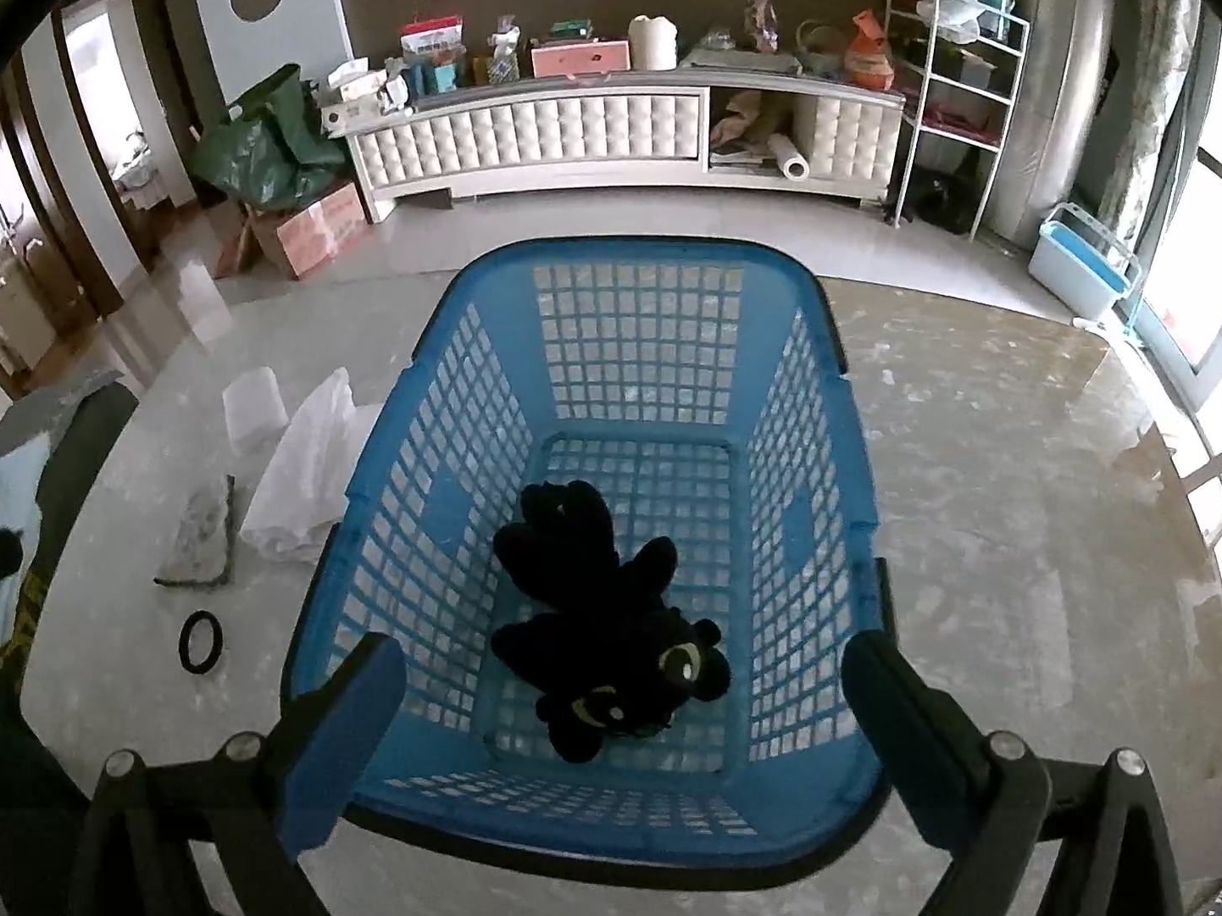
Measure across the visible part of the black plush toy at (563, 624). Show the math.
Actual size ≈ 9.4 cm
Edge pixels: (501, 660), (677, 561)
Size in pixels = √((677 - 501)² + (660 - 561)²) = 202 px
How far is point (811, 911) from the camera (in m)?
0.173
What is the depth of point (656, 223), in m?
1.298
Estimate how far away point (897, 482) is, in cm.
30.5
